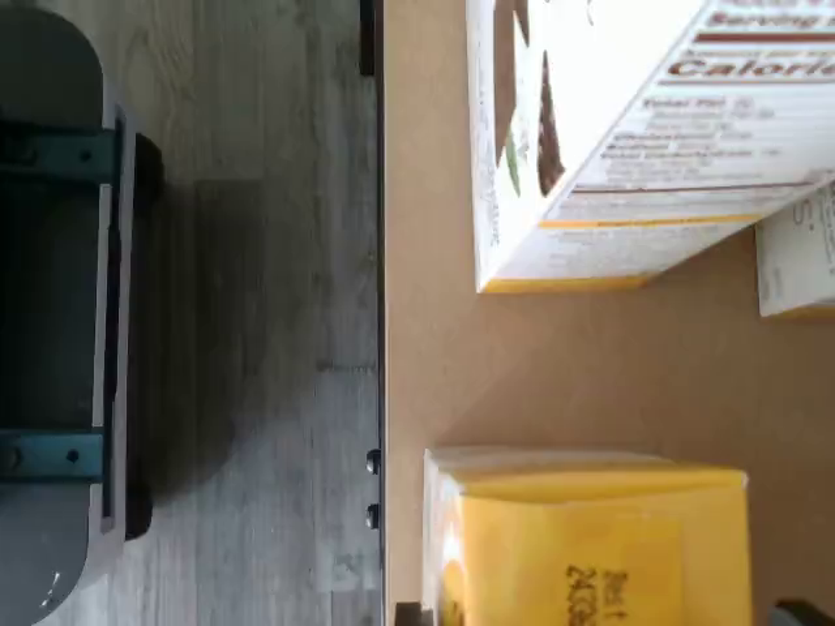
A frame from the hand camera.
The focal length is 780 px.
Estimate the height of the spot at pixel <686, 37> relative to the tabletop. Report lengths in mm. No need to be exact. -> 176 millimeters
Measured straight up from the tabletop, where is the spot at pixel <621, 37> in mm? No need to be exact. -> 164 millimeters
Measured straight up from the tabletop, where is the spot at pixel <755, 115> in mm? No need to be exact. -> 154 millimeters
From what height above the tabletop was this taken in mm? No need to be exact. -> 255 millimeters
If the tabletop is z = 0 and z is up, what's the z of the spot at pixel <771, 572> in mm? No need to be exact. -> 0 millimeters
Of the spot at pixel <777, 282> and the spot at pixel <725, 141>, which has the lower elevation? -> the spot at pixel <777, 282>
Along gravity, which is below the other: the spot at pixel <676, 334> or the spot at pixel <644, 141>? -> the spot at pixel <676, 334>
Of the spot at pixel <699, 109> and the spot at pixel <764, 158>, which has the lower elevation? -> the spot at pixel <764, 158>
